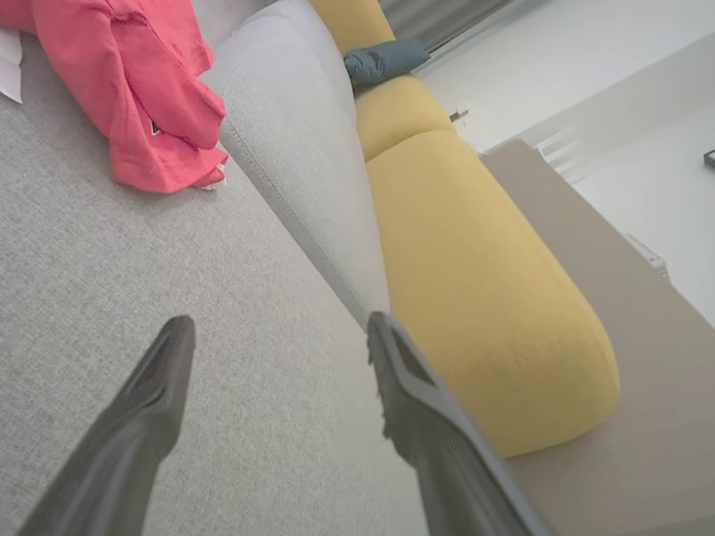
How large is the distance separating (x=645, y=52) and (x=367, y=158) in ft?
3.976

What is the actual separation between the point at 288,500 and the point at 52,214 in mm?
204

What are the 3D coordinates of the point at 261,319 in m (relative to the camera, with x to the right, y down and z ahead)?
(-0.070, 0.037, 0.309)

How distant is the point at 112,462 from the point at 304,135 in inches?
30.22

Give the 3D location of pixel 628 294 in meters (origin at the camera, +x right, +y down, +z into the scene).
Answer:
(0.638, 0.065, 1.146)

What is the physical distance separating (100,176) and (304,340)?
200 mm

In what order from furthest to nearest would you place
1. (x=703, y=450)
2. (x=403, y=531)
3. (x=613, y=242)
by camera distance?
(x=613, y=242) → (x=703, y=450) → (x=403, y=531)

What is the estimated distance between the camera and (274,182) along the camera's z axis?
2.055 feet

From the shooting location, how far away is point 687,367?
3.114ft

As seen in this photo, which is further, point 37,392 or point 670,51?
point 670,51

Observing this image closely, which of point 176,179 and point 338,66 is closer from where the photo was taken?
point 176,179

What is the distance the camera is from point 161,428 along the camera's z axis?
0.239ft

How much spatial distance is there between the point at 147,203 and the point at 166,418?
8.14 inches

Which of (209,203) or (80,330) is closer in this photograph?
(80,330)

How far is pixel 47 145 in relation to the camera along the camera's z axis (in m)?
0.196

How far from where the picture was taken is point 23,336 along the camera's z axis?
146 millimetres

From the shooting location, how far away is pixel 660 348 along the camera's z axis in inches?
39.51

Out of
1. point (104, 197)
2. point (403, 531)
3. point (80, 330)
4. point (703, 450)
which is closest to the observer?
point (80, 330)

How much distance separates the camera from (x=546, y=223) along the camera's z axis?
4.856ft

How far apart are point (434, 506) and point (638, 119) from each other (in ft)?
7.554

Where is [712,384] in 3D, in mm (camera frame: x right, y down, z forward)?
(662, 220, 904)

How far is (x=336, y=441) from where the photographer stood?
0.327 m

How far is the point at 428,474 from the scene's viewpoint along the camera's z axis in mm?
74
